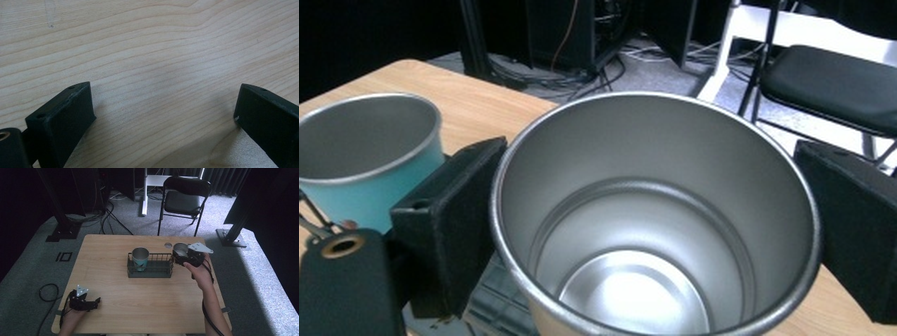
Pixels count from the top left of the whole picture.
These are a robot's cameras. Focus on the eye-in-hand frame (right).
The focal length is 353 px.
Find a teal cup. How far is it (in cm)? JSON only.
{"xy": [357, 158], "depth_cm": 24.0}
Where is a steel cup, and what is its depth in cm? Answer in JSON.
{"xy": [650, 215], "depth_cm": 13.0}
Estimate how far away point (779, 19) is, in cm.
153.7
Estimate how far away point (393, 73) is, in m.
0.579
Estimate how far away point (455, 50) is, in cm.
161.7
